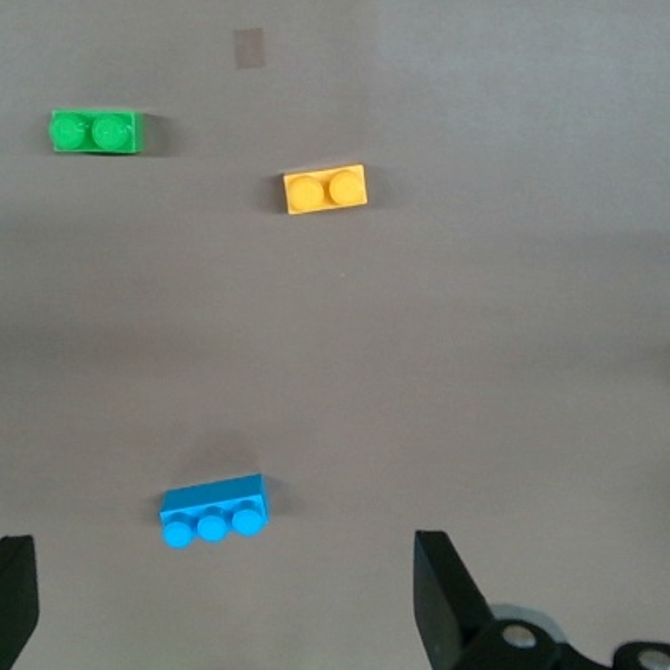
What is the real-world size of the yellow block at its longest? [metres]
0.059m
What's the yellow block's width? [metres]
0.031m
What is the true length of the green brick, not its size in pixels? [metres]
0.068m
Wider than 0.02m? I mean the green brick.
Yes
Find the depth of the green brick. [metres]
0.472m
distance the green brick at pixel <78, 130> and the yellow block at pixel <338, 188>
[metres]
0.200m
